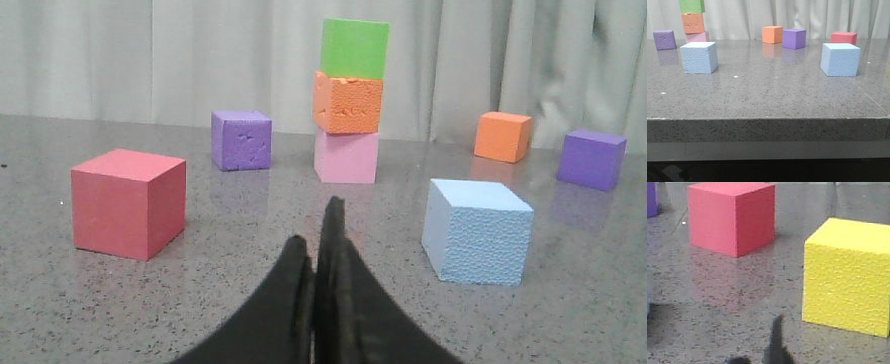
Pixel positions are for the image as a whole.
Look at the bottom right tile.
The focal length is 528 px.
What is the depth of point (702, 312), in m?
0.389
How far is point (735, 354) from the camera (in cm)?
33.4
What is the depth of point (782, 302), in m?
0.403
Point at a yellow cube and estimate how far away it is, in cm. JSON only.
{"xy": [855, 276], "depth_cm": 34.7}
